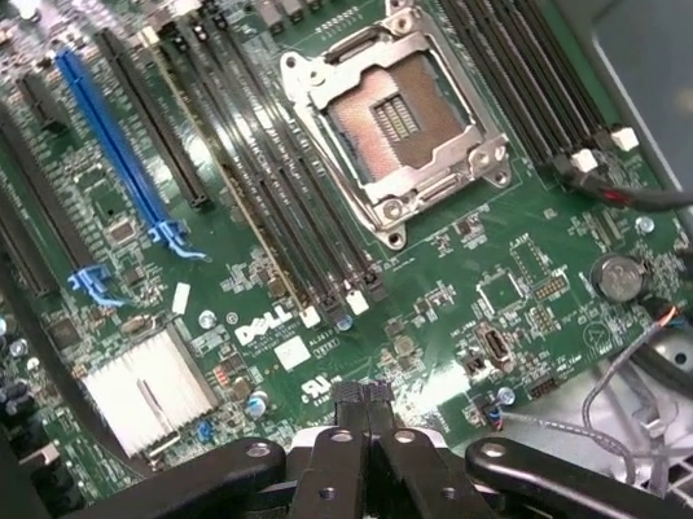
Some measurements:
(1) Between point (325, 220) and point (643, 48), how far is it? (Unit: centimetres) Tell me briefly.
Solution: Straight line: 15.0 cm.
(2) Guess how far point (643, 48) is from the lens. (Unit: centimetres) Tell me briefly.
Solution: I'd estimate 20.6 cm.
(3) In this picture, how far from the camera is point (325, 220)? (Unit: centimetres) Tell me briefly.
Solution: It's 23.2 cm away.
